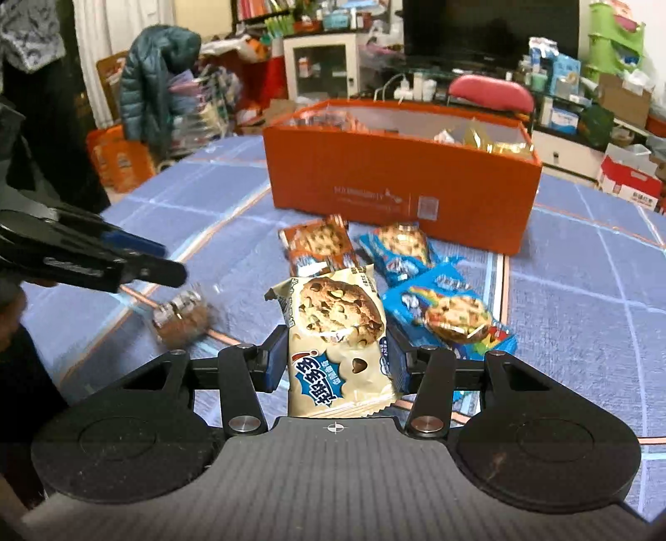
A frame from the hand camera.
- Say which is more distant from the camera: the point at (436,27) or the point at (414,363).
- the point at (436,27)
- Find the distance between the point at (326,43) and the point at (409,382).
- 185.5 cm
- How much distance separates the camera from the point at (539,253)?
- 28.6 cm
- Estimate the camera's range to the point at (326,43).
- 144.7 cm
- Range to the point at (294,220)?
- 35.4 cm
- Is the point at (551,121) at less than 71 cm from the camera?
- no
- How far is the point at (294,220) away from the point at (436,27)?
- 170.4 cm
- Is distance camera to the point at (409,382) smaller than 7 cm?
- no
